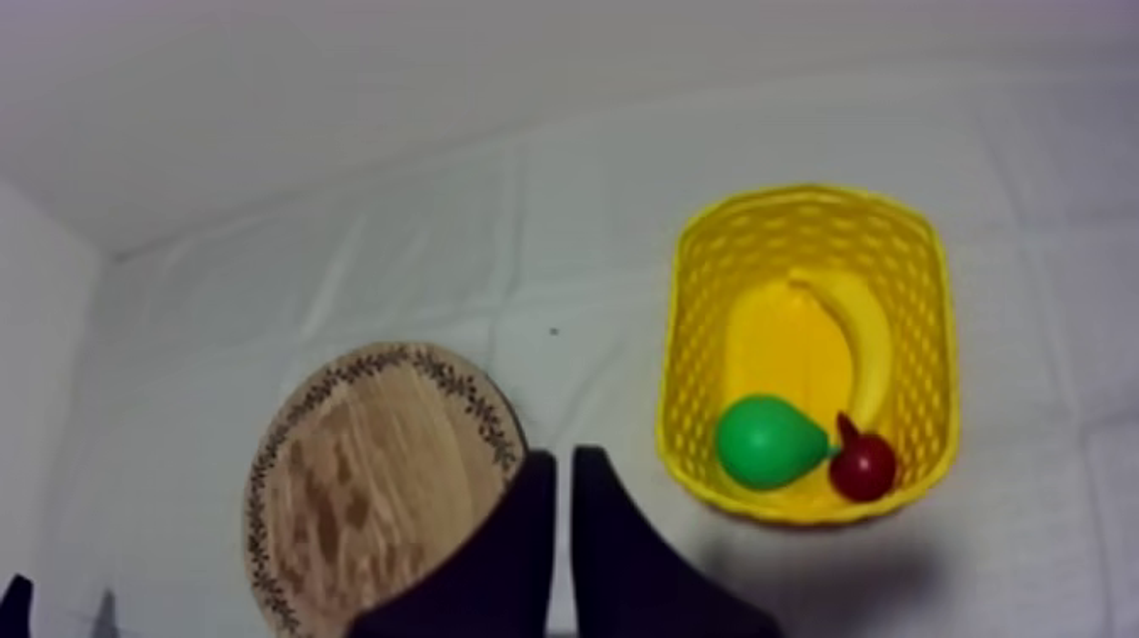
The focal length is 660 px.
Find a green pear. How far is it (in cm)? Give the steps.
Pixel: (766, 443)
Edge pixels: (724, 469), (806, 415)
Size in pixels = √((806 − 724)² + (469 − 415)²) = 98 px
Physical size ≈ 6.4 cm
Depth = focal length × physical size / size in pixels = 660 × 6.4 / 98 = 43.1 cm
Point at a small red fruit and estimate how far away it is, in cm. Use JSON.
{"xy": [861, 464], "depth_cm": 38.9}
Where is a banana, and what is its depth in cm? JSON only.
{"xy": [855, 346], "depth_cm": 44.8}
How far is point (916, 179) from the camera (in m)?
0.521
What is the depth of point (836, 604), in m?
0.390
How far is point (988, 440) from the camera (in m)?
0.405
